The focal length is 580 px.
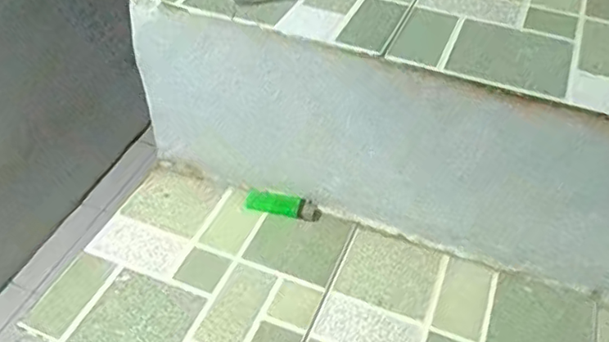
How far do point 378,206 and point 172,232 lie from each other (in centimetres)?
22.6

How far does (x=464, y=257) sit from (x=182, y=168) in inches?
13.22

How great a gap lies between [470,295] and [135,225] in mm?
360

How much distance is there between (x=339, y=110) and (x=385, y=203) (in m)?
0.13

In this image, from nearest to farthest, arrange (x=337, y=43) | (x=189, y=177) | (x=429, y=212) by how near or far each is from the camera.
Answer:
(x=337, y=43)
(x=429, y=212)
(x=189, y=177)

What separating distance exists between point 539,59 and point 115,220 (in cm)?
45.8

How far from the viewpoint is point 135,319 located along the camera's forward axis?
549 millimetres

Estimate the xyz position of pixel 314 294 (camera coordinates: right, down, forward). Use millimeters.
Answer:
(10, 123, 577)

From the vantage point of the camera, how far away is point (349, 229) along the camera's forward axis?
2.096ft

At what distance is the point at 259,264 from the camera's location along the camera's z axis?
60.4 centimetres

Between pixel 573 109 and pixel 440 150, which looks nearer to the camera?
pixel 573 109

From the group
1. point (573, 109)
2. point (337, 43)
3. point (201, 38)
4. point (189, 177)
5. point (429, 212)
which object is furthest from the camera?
point (189, 177)

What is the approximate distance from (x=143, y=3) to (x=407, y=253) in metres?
0.37

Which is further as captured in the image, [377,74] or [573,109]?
[377,74]

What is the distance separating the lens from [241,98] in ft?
1.97

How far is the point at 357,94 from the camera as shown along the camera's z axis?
1.732 ft

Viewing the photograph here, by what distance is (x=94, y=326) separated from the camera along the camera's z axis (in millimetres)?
542

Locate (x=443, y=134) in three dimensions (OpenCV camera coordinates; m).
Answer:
(0.126, -0.033, 0.529)

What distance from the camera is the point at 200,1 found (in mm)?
551

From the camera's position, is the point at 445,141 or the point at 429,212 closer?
the point at 445,141

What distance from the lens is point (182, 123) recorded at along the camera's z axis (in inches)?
25.71

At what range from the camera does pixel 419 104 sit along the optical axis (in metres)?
0.51

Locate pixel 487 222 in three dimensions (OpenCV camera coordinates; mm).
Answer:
(186, 52, 591)
